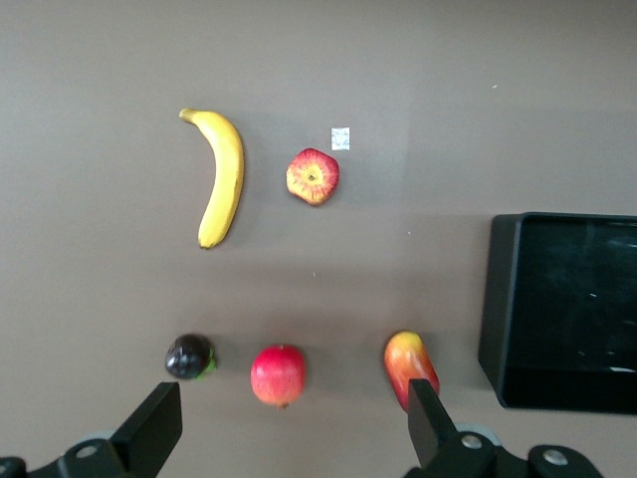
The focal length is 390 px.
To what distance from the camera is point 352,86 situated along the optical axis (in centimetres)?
51.7

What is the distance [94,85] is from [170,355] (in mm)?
388

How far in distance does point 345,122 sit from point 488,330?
0.34 m

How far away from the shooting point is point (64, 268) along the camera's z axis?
570 mm

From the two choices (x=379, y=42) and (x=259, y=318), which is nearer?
(x=379, y=42)

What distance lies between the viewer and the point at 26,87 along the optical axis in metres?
0.54

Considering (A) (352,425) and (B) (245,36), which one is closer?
(B) (245,36)

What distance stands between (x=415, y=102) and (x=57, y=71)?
0.49m

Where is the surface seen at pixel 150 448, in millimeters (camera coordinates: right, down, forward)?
(-55, 66, 123)

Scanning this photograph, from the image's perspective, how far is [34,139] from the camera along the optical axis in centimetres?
54.4

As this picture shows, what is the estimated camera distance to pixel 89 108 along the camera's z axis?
1.756ft

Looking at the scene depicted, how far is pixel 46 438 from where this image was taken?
0.61m

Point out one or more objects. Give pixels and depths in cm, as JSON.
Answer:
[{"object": "desk", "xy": [418, 81], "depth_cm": 51.3}, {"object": "apple", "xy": [314, 176], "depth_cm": 48.2}]

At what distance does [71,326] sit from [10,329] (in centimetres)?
9.6

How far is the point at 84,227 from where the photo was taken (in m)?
0.56

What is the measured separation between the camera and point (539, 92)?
0.51 metres

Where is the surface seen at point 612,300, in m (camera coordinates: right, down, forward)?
(0.413, 0.081, 0.542)
